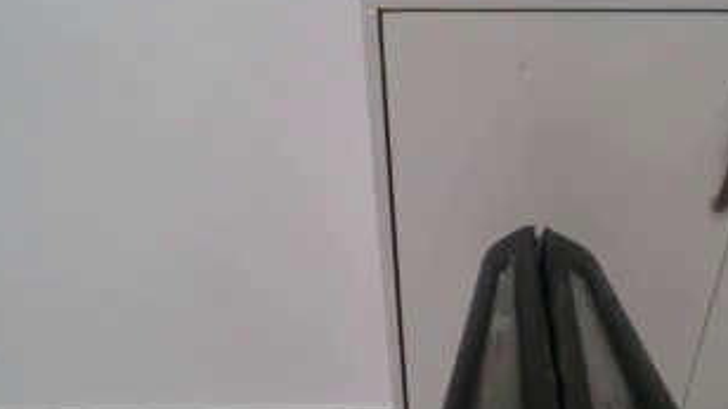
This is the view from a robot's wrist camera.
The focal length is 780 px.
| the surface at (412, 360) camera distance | 645 millimeters |
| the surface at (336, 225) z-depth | 944 millimeters |
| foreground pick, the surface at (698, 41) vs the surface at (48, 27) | the surface at (698, 41) |
